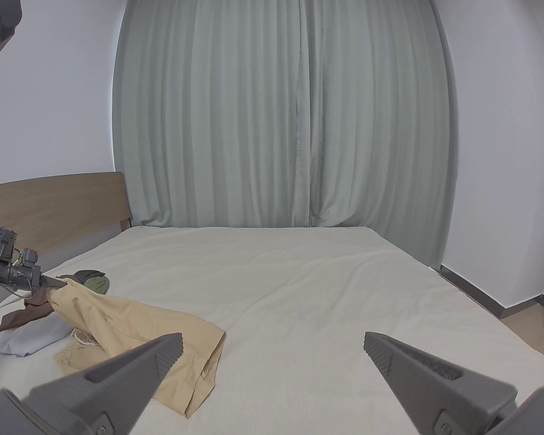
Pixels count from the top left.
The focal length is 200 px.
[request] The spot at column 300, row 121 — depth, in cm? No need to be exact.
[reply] 129 cm
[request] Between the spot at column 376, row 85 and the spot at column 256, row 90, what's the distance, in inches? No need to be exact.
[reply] 34 in
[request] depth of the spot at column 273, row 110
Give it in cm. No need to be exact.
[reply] 131 cm
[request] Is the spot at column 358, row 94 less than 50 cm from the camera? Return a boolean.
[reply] false
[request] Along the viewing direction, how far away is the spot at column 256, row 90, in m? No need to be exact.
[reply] 1.28 m
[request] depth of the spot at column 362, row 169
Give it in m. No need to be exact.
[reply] 1.33 m
